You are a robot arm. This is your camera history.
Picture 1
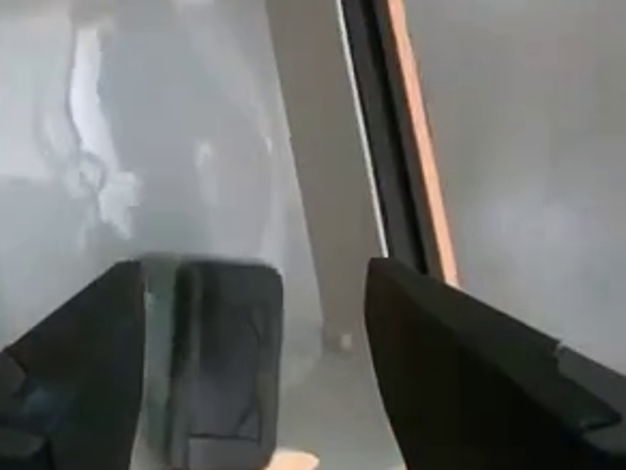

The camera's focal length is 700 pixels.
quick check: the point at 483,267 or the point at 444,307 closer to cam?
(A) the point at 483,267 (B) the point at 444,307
(B)
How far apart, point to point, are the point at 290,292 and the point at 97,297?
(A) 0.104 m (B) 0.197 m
(B)
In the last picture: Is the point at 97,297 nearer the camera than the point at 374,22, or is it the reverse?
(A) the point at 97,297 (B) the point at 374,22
(A)
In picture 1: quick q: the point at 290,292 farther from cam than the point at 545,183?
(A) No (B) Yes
(A)
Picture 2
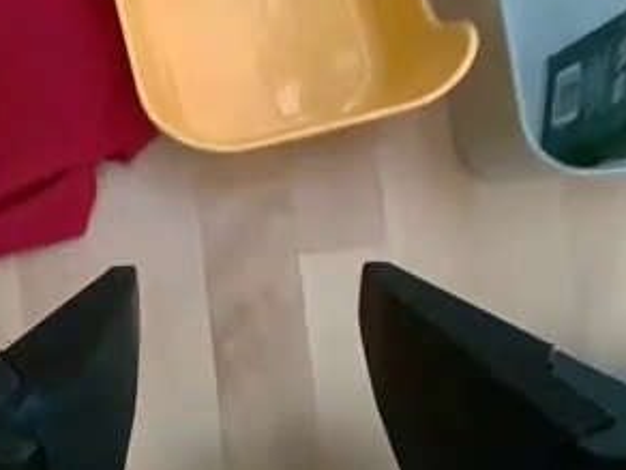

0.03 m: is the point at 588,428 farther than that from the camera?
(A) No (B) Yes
(B)
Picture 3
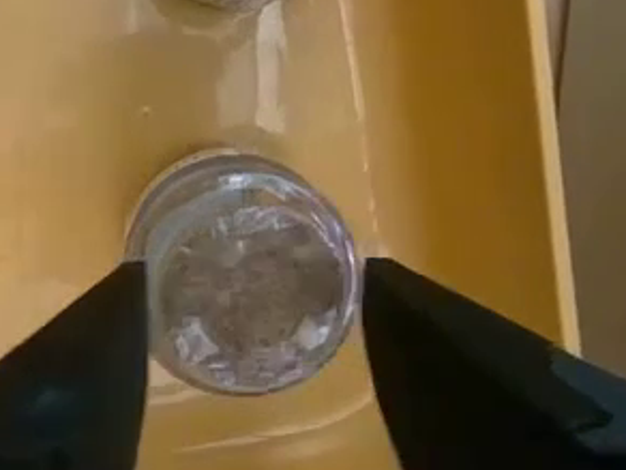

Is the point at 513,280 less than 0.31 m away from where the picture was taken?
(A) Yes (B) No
(A)
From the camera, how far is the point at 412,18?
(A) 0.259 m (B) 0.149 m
(B)
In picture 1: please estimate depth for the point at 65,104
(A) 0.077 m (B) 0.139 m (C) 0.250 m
(C)
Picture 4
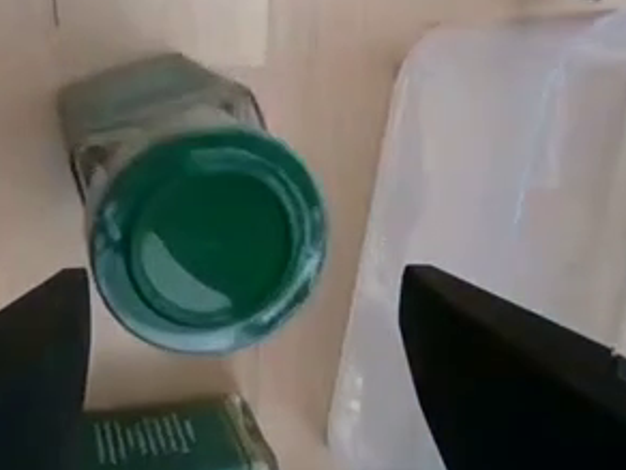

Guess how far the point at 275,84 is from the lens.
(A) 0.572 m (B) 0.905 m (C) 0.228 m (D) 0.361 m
(C)
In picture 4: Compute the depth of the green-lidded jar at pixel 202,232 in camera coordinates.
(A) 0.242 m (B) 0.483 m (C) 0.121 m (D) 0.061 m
(C)
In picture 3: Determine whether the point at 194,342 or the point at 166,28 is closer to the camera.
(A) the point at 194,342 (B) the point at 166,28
(A)
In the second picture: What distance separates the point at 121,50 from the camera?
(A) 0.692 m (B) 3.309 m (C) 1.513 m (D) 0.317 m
(D)
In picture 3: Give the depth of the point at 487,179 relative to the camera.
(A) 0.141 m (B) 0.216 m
(A)
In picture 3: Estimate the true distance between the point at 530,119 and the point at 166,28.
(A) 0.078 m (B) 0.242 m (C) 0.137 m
(A)
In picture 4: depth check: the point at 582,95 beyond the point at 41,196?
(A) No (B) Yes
(B)
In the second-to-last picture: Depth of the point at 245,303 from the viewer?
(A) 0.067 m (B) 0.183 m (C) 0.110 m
(C)
